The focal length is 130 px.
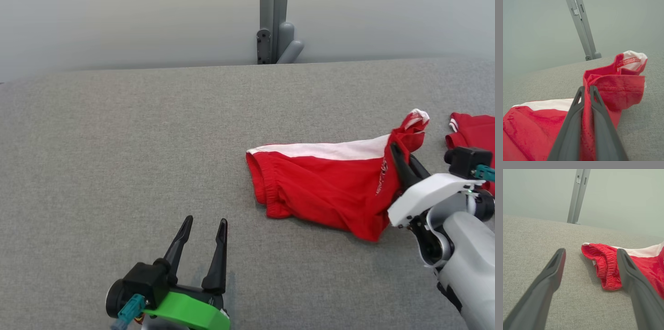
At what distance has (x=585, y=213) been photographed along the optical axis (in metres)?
0.791

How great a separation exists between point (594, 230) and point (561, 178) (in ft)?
1.220

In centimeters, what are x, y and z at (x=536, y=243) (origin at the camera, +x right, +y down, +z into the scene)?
(-11.0, -1.4, 30.5)

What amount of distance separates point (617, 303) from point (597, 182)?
65.9 cm

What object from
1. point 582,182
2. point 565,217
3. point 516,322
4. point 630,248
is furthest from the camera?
point 565,217

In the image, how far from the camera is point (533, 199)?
674 millimetres

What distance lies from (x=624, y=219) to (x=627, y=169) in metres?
0.303

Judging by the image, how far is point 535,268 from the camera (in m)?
0.246

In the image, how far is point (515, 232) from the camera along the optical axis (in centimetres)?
32.6

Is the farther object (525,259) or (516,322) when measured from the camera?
(525,259)

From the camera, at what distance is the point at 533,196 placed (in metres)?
0.665

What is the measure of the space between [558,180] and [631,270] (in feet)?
2.263

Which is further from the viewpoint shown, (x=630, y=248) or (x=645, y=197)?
(x=645, y=197)

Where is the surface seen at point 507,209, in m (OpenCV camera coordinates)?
(-0.403, -0.213, 0.679)

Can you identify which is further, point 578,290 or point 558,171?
point 558,171

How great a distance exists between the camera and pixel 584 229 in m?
0.451

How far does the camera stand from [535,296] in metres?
0.066

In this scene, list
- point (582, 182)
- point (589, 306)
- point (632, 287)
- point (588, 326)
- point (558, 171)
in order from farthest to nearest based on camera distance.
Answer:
point (582, 182), point (558, 171), point (589, 306), point (588, 326), point (632, 287)

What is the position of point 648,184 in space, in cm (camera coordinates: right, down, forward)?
(39.8, -39.5, 75.1)

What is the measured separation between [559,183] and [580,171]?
0.122m

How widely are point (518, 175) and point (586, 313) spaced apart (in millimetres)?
677

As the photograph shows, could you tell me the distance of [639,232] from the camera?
3.123 ft

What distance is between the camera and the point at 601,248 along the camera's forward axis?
25.3 centimetres
